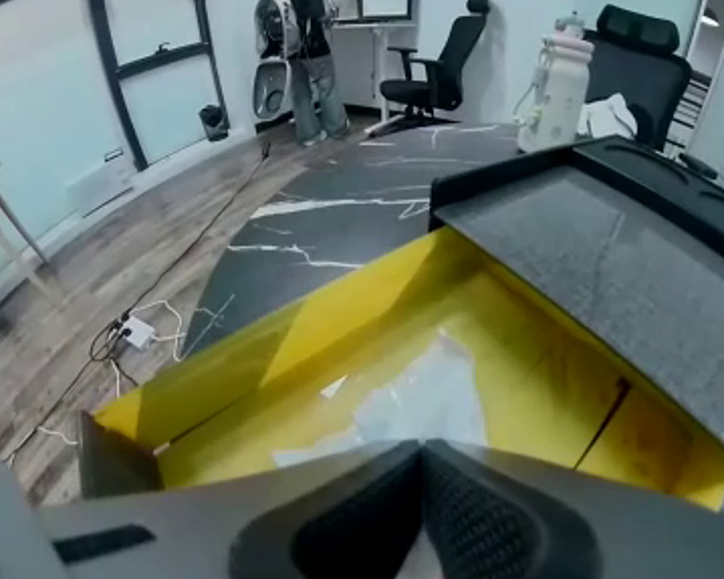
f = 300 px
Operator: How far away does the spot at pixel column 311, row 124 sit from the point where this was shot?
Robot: 92.9 inches.
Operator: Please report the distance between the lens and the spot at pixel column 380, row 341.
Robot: 7.3 inches.
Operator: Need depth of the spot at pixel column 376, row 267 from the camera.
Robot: 6.6 inches.
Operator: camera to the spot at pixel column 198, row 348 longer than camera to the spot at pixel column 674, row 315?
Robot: Yes.
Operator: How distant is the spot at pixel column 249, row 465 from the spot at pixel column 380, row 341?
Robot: 3.9 inches.
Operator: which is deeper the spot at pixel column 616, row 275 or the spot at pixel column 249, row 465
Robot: The spot at pixel column 249, row 465.
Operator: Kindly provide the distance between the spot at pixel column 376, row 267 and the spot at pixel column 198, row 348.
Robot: 5.5 inches.
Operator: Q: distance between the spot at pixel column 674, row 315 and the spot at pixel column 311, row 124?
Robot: 106.7 inches.
